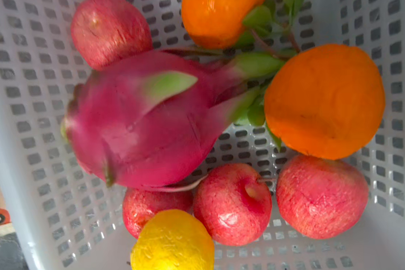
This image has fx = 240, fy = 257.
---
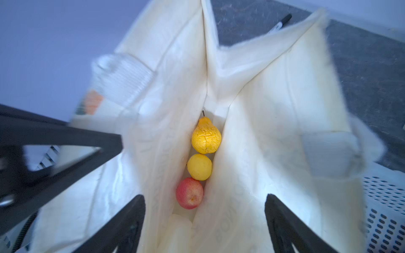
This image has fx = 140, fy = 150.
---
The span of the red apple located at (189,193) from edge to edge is six centimetres.
